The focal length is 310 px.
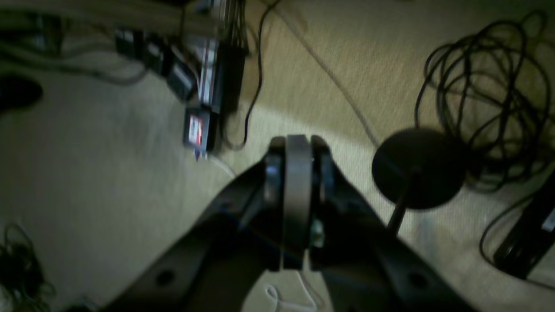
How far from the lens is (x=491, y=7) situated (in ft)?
0.929

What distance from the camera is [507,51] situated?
283 mm

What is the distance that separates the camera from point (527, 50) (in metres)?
0.275

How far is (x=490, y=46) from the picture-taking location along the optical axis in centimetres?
28.9

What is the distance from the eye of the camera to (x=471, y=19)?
293 millimetres

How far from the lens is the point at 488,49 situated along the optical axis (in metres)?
0.290
